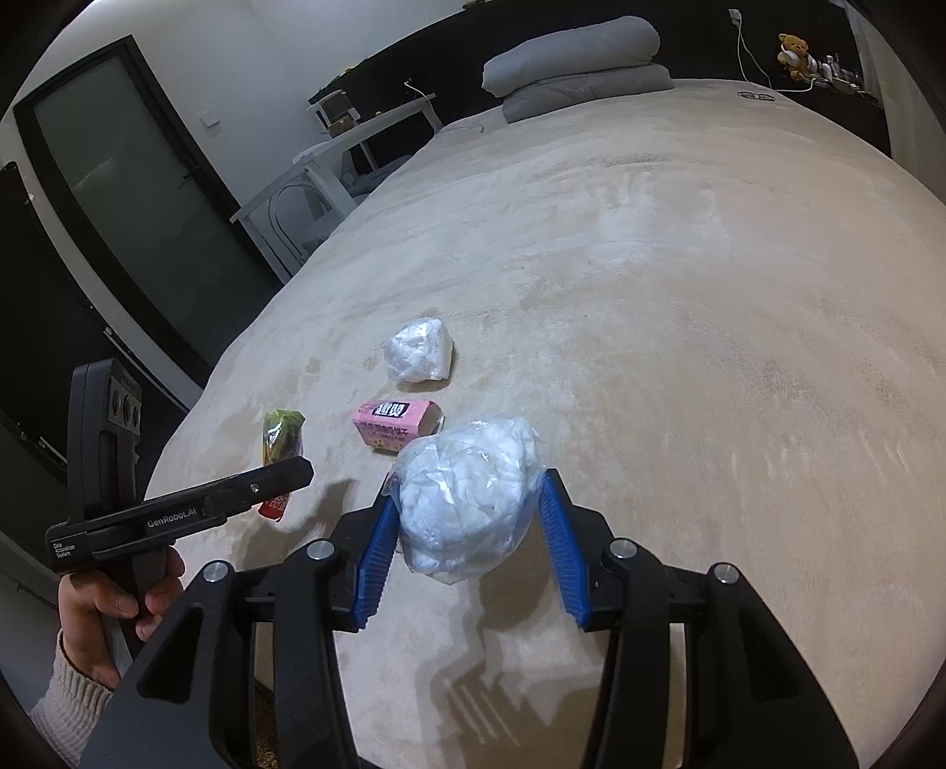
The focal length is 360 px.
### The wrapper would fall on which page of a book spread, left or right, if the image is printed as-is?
left

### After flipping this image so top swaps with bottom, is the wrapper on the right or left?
left

